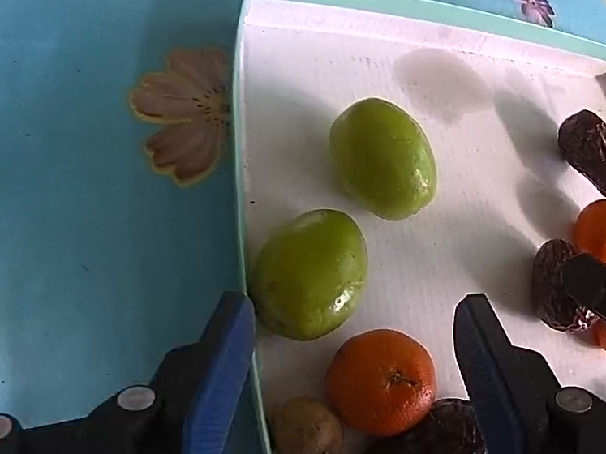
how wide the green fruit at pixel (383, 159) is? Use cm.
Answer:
3.8
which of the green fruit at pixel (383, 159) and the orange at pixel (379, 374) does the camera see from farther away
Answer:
green fruit
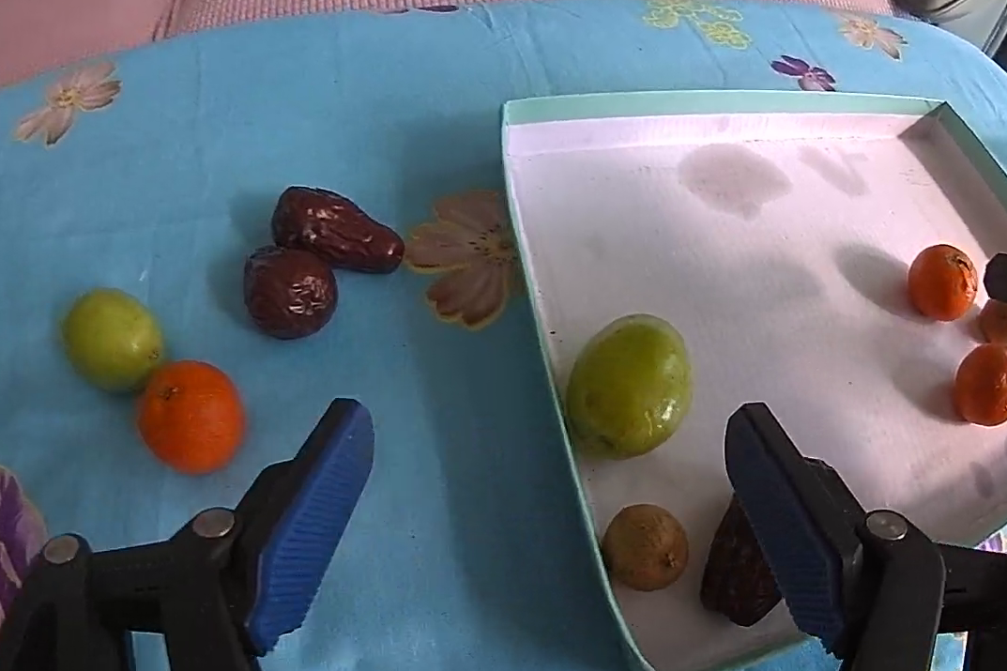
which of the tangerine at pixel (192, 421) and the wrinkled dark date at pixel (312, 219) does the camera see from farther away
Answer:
wrinkled dark date
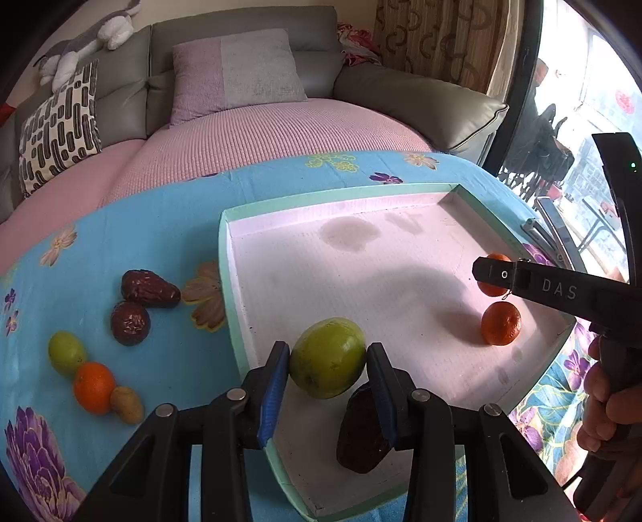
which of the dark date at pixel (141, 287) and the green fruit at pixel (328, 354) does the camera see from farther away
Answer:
dark date
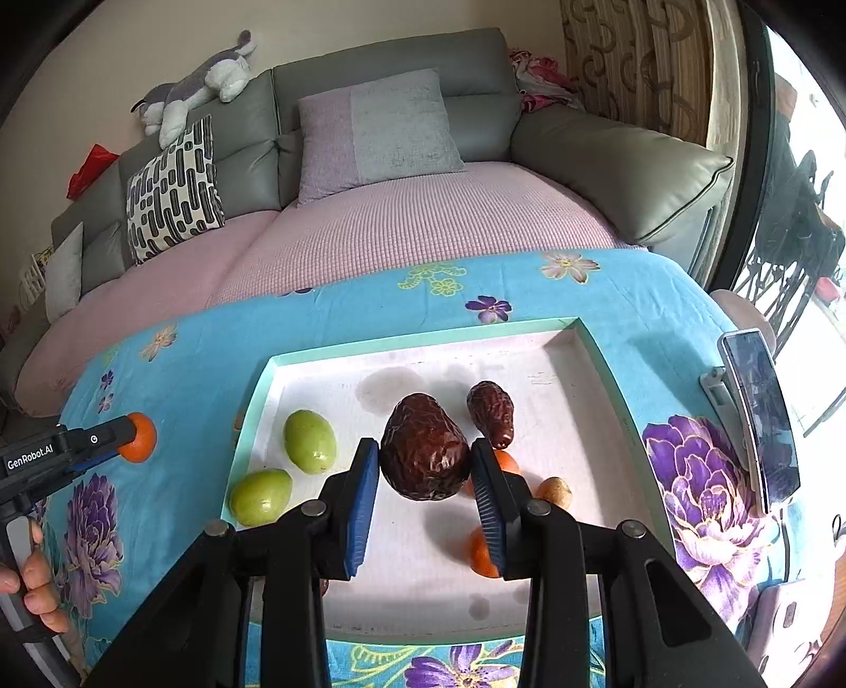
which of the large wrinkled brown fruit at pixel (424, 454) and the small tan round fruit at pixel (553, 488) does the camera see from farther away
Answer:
small tan round fruit
